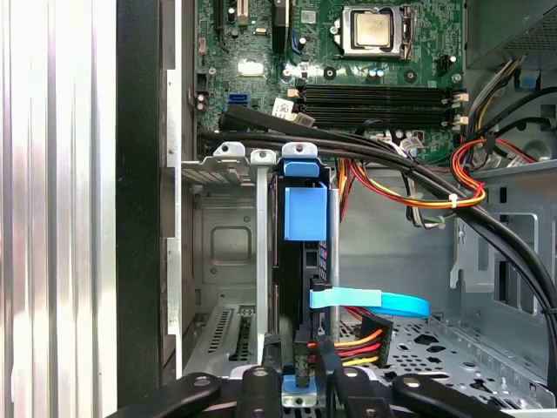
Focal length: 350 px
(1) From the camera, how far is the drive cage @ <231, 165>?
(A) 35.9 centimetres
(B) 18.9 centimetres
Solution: (B) 18.9 centimetres
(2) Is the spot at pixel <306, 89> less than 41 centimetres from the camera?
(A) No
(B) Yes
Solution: (B) Yes
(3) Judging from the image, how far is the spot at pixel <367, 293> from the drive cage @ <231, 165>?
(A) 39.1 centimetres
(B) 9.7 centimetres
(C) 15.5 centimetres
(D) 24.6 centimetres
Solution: (B) 9.7 centimetres
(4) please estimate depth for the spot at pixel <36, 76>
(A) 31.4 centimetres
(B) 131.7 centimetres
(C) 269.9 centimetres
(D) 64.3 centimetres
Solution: (A) 31.4 centimetres
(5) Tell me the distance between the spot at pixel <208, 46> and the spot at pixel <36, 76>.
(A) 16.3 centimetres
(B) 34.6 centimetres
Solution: (A) 16.3 centimetres
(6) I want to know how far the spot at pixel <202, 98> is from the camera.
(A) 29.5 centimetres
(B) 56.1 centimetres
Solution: (A) 29.5 centimetres
